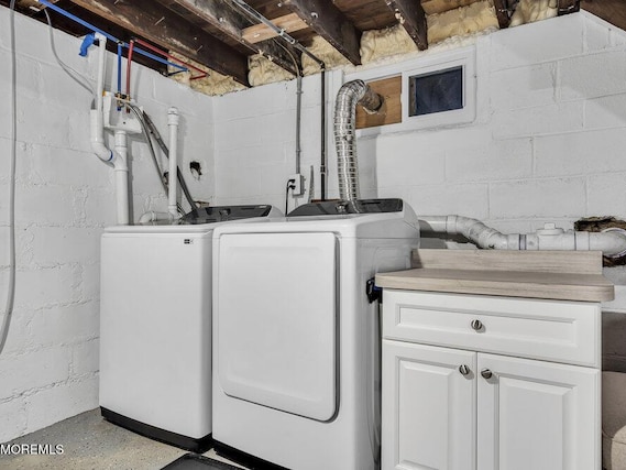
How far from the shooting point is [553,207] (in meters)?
2.04

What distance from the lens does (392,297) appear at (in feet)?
5.00

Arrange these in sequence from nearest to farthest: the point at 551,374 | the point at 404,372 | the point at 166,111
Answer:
1. the point at 551,374
2. the point at 404,372
3. the point at 166,111

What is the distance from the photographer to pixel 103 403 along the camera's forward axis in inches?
82.8

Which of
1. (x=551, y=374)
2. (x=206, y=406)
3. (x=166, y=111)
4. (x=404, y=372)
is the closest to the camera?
(x=551, y=374)

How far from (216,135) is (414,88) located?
57.2 inches

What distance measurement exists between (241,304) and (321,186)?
1145 mm

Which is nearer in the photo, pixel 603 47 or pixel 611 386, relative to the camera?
pixel 611 386

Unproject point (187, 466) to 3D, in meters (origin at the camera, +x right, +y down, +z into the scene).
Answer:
(-0.51, 0.94, 1.72)

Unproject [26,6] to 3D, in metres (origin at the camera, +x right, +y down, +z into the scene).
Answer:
(-1.38, -1.10, 2.02)

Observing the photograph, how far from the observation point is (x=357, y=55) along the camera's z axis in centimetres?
255

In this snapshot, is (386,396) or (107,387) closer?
(386,396)

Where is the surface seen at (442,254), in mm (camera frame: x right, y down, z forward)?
(601, 92, 1974)

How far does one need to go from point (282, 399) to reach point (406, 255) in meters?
0.82

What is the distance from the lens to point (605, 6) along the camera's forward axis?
75.1 inches

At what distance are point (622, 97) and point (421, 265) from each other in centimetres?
116

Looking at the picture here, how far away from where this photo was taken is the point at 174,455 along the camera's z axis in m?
1.81

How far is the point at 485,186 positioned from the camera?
2.19 m

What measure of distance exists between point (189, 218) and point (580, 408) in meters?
1.93

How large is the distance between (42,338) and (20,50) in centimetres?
137

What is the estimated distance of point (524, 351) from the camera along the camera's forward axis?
1.30 m

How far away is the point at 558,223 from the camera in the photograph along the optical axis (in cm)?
203

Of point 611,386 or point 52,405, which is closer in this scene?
point 611,386
